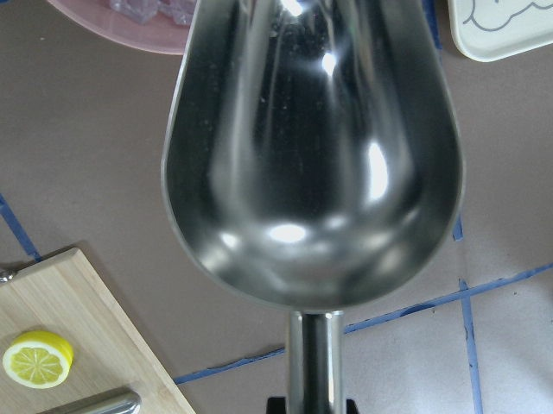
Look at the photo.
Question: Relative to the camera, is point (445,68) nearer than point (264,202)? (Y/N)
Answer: N.

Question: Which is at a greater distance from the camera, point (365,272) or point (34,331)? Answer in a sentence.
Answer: Checking point (365,272) against point (34,331), the farther from the camera turns out to be point (34,331).

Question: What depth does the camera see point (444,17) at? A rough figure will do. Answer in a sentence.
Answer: The camera depth at point (444,17) is 326 millimetres.

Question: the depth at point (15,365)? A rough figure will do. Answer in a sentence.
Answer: The photo places point (15,365) at a depth of 375 millimetres.

